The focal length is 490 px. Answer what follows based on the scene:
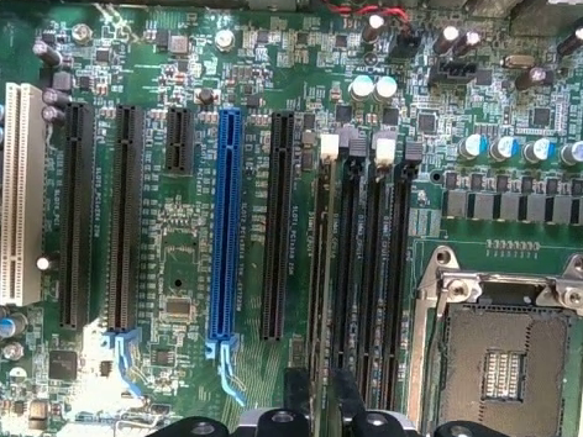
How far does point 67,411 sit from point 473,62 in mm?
218

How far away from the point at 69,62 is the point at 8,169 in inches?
1.97

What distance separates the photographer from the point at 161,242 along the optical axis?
7.71 inches

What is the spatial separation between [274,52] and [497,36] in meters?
0.088

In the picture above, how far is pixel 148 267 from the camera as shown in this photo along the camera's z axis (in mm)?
196

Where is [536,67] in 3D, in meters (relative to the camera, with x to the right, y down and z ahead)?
(0.093, -0.057, 0.190)

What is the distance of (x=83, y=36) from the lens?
0.195 m

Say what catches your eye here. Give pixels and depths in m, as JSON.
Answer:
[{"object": "CPU socket", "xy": [502, 368], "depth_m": 0.195}, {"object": "ram", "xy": [319, 319], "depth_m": 0.193}]

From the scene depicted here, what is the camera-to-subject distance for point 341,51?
0.198 m

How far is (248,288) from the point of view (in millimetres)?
196

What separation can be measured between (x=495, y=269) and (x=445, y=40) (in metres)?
0.092

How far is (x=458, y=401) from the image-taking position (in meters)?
0.195

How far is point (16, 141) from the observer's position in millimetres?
182

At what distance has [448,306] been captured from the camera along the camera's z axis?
195 mm

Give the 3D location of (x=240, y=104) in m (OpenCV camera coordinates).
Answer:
(-0.021, -0.046, 0.197)
